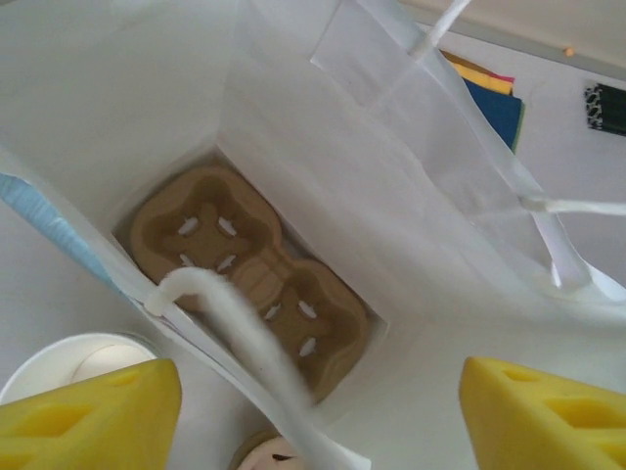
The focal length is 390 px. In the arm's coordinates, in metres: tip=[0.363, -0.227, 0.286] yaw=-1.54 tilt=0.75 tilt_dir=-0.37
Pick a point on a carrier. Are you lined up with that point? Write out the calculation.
Carrier: at (249, 279)
Spot straight below the gripper: (217, 339)
Gap right in the picture ≈ 0.020 m
Gap up in the picture ≈ 0.048 m
Picture right, in the arm's axes = (cos(yaw), sin(yaw)) = (cos(-1.54), sin(-1.54)) = (0.031, -1.000)
Picture up, in the arm's axes = (-sin(yaw), cos(yaw)) = (1.000, 0.031)
Move = gap right * picture right + gap up * picture up = 0.020 * (0.031, -1.000) + 0.048 * (1.000, 0.031) = (0.049, -0.019) m
Goal = tip + move = (0.363, -0.227) + (0.049, -0.019) = (0.412, -0.246) m
Length of the move = sqrt(0.049^2 + (-0.019)^2) = 0.053 m
Lined up (within 0.02 m)? 0.053 >= 0.02, so no
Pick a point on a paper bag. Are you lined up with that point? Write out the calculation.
Paper bag: at (323, 166)
Spot straight below the gripper: (217, 339)
Gap right in the picture ≈ 0.048 m
Gap up in the picture ≈ 0.111 m
Picture right, in the arm's axes = (cos(yaw), sin(yaw)) = (cos(-1.54), sin(-1.54)) = (0.031, -1.000)
Picture up, in the arm's axes = (-sin(yaw), cos(yaw)) = (1.000, 0.031)
Move = gap right * picture right + gap up * picture up = 0.048 * (0.031, -1.000) + 0.111 * (1.000, 0.031) = (0.112, -0.045) m
Goal = tip + move = (0.363, -0.227) + (0.112, -0.045) = (0.475, -0.272) m
Length of the move = sqrt(0.112^2 + (-0.045)^2) = 0.121 m
Lined up (within 0.02 m)? 0.121 >= 0.02, so no
